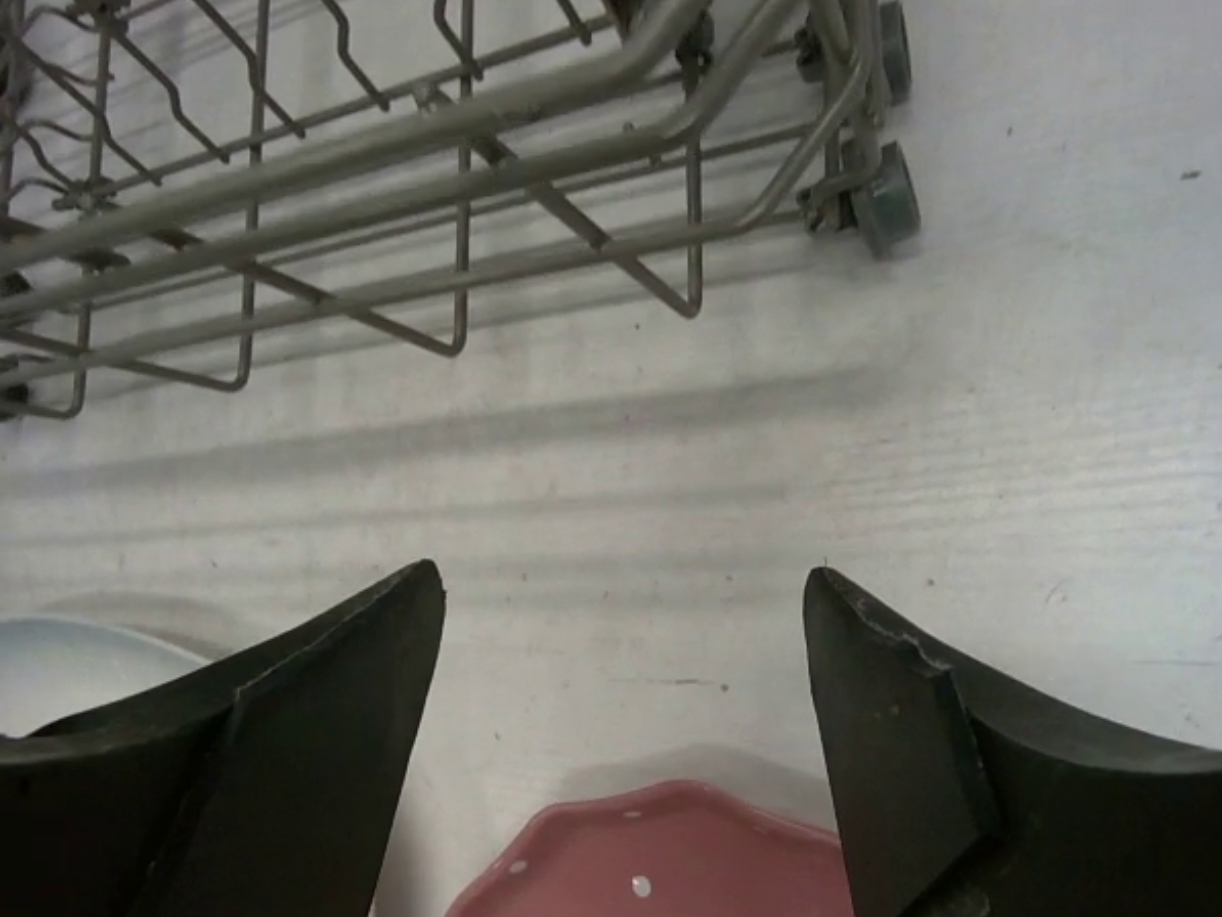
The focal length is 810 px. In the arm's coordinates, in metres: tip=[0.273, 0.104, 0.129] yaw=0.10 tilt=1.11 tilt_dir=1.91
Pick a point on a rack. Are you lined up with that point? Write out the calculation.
Rack: at (144, 232)
Where the gripper would land if lowered vertically: (795, 604)
Offset right in the image ≈ -0.088 m
Offset up in the image ≈ 0.069 m
Image right, in the arm's axes = (cos(yaw), sin(yaw)) = (cos(0.10), sin(0.10)) = (0.995, 0.100)
Image up, in the arm's axes = (-sin(yaw), cos(yaw)) = (-0.100, 0.995)
Move = offset right × image right + offset up × image up = -0.088 × (0.995, 0.100) + 0.069 × (-0.100, 0.995) = (-0.094, 0.060) m
Goal = tip + move = (0.273, 0.104) + (-0.094, 0.060) = (0.179, 0.164) m
Distance to move = √((-0.094)² + 0.060²) = 0.112 m
Lined up (within 0.02 m)? 0.112 ≥ 0.02, so no
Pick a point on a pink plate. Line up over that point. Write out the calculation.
Pink plate: at (670, 877)
Where the gripper would land if lowered vertically: (795, 604)
Offset right in the image ≈ -0.039 m
Offset up in the image ≈ -0.086 m
Image right, in the arm's axes = (cos(yaw), sin(yaw)) = (cos(0.10), sin(0.10)) = (0.995, 0.100)
Image up, in the arm's axes = (-sin(yaw), cos(yaw)) = (-0.100, 0.995)
Move = offset right × image right + offset up × image up = -0.039 × (0.995, 0.100) + (-0.086) × (-0.100, 0.995) = (-0.030, -0.089) m
Goal = tip + move = (0.273, 0.104) + (-0.030, -0.089) = (0.243, 0.015) m
Distance to move = √((-0.030)² + (-0.089)²) = 0.094 m
Lined up before the move (within 0.02 m)? 0.094 ≥ 0.02, so no
